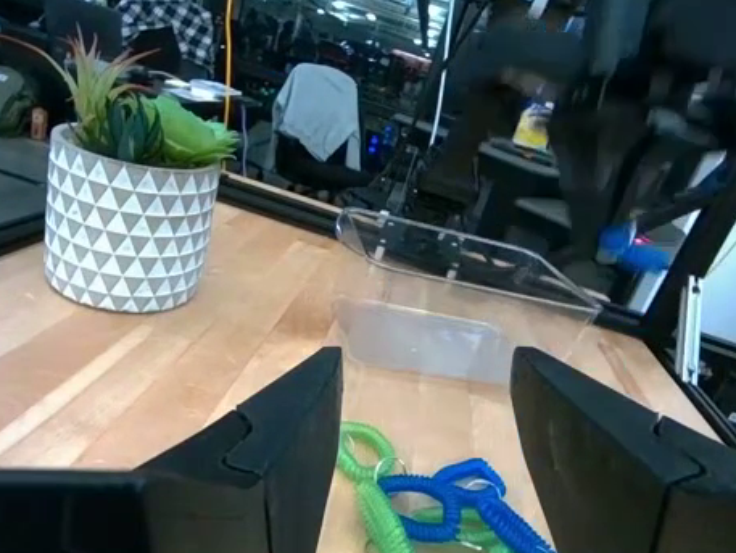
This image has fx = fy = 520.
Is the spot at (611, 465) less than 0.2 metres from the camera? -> yes
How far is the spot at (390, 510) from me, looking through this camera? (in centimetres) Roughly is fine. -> 28 centimetres
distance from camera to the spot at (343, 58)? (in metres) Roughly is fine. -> 3.58 metres
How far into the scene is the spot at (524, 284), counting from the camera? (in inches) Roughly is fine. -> 22 inches
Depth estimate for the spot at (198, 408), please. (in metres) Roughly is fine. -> 0.35 metres
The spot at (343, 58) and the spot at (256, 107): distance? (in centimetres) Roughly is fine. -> 104 centimetres
